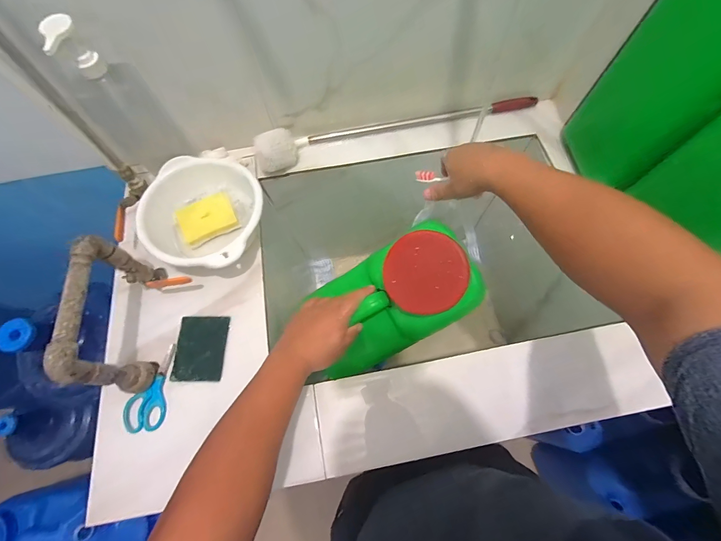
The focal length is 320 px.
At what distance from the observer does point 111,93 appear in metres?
0.48

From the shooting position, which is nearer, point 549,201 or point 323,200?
point 549,201

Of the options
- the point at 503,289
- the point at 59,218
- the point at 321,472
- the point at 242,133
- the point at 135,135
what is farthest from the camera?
the point at 59,218

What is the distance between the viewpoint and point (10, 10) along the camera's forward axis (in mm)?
399

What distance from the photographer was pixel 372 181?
661mm

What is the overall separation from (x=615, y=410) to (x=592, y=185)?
1.207ft

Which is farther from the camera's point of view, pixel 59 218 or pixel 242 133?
pixel 59 218

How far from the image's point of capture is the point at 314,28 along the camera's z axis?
1.557ft

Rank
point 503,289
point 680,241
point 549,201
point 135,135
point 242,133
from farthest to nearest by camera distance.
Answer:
point 503,289
point 242,133
point 135,135
point 549,201
point 680,241

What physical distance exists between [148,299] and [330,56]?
51.4 cm

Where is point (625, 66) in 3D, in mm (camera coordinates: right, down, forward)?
(385, -297, 461)

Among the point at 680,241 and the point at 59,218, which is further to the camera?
the point at 59,218

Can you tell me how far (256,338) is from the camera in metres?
0.53

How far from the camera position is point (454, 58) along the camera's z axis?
55.9 centimetres

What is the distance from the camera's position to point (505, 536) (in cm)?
26.1

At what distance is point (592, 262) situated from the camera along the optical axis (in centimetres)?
30.6

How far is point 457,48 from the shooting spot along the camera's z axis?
54.6 cm

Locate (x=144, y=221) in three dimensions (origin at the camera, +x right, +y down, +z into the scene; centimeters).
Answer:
(-35.8, -8.0, 52.4)

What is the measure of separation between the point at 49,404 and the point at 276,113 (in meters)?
1.07

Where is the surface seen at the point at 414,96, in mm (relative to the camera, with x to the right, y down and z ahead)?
(102, -331, 604)

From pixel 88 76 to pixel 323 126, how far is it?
1.210 ft

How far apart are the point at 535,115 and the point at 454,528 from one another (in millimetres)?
752

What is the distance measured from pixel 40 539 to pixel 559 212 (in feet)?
4.70
